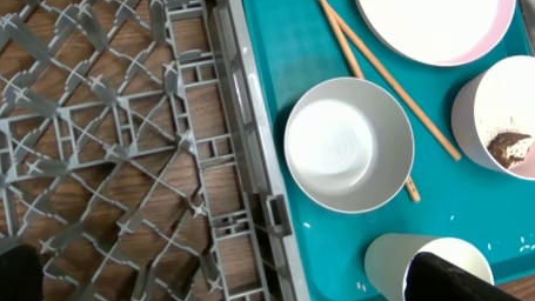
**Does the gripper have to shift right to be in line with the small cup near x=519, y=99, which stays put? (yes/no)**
Yes.

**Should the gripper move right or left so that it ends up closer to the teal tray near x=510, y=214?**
Right.

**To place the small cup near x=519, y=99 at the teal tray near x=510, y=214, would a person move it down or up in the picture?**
Down.

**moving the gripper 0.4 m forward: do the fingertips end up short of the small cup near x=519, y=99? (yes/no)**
No.

